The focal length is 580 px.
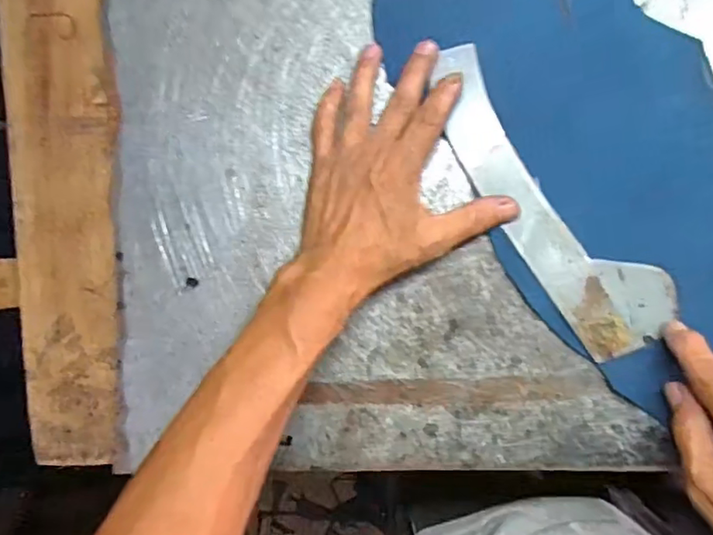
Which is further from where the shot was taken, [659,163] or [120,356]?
[120,356]

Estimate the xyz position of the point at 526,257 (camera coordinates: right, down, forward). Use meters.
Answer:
(0.112, -0.006, 0.381)

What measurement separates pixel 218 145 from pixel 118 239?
0.330ft

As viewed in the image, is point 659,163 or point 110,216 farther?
point 110,216

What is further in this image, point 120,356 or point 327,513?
point 327,513

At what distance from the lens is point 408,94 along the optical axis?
37.8 cm

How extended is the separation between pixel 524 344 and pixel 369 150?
163mm

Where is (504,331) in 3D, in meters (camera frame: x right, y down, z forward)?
(0.098, 0.043, 0.386)

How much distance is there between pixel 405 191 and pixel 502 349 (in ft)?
0.41

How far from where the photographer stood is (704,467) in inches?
12.37

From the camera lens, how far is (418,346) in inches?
15.57

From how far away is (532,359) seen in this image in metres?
0.38

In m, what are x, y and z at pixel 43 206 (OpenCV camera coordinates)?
(-0.240, -0.047, 0.445)

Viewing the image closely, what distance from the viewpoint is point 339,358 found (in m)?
0.40

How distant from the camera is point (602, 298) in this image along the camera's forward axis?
1.220 feet

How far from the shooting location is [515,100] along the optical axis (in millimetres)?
380

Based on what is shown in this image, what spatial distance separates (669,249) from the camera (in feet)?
1.21

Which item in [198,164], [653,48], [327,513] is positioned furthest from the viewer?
[327,513]

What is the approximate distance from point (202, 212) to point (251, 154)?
55 millimetres

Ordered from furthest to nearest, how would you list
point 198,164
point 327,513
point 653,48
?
1. point 327,513
2. point 198,164
3. point 653,48

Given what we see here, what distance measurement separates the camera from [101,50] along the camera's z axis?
43.5 centimetres

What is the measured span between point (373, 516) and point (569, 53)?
4.049 ft

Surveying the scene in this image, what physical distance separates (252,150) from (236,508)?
236 mm
